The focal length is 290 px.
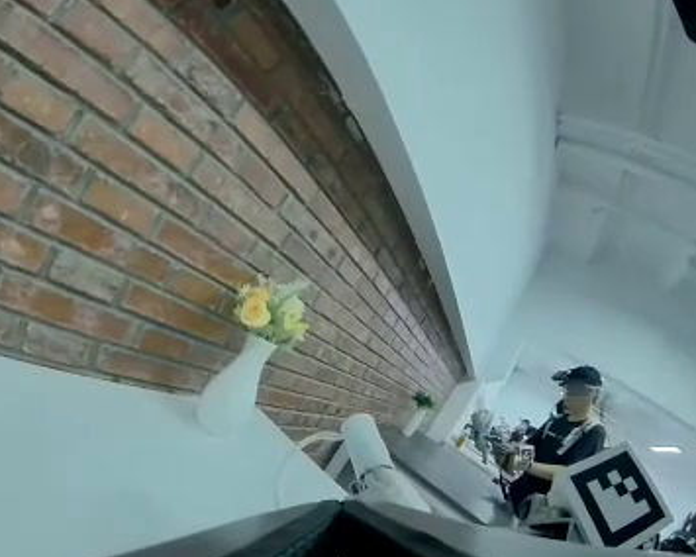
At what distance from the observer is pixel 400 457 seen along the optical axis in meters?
1.012

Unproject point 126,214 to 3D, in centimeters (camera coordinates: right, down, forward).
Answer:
(-31.7, -10.9, 38.1)

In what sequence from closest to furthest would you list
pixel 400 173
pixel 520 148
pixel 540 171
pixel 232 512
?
pixel 232 512, pixel 400 173, pixel 520 148, pixel 540 171

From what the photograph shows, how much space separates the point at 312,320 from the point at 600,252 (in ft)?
10.779

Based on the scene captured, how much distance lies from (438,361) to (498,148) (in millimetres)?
1295

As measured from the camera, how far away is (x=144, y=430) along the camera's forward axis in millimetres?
340

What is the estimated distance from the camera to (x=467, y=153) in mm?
813

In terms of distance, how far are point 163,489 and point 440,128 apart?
84.2 cm

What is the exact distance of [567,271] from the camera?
2755 mm

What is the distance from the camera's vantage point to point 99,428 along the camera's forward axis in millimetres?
284

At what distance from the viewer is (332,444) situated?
1078 mm

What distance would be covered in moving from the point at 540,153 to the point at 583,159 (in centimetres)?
90.1

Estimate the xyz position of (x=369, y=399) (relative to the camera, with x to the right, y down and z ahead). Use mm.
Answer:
(99, 524, 1215)

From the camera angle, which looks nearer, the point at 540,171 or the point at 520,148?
the point at 520,148

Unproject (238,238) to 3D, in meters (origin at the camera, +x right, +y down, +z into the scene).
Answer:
(-0.201, -0.080, 0.539)

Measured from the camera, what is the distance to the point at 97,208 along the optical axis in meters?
0.346

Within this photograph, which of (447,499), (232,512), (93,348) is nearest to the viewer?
(232,512)

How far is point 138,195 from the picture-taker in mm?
388

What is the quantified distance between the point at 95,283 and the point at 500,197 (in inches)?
51.54

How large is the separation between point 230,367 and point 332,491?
319 millimetres

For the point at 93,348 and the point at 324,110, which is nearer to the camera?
the point at 93,348

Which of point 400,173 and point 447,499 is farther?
point 447,499

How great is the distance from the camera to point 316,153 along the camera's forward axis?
24.20 inches
